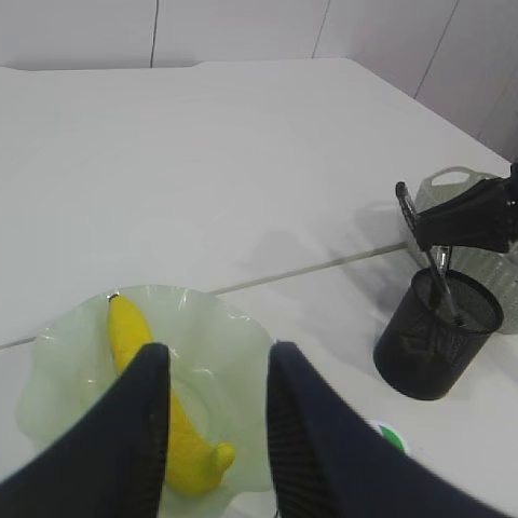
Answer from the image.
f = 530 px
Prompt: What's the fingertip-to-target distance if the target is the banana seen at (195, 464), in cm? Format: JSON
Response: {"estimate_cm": 27.9}

